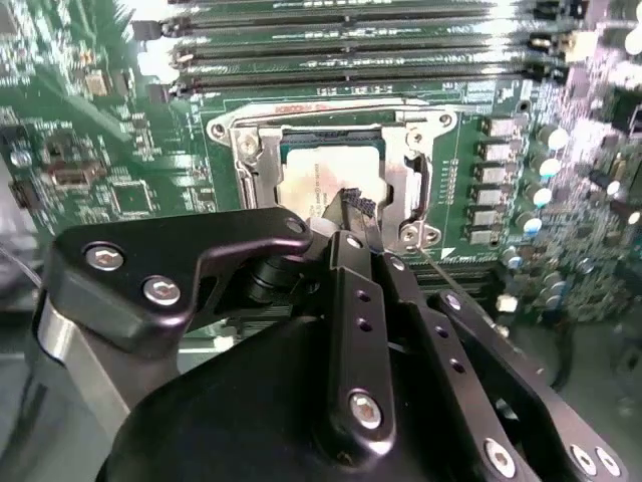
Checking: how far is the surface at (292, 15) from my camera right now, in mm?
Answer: 140 mm.
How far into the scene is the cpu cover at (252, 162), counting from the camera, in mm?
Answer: 169 mm.
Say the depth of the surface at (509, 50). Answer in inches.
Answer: 5.8 in.
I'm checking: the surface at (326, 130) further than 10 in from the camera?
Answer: No.
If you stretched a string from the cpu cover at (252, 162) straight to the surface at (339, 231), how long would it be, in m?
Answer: 0.062 m.
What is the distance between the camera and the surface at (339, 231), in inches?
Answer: 5.0 in.
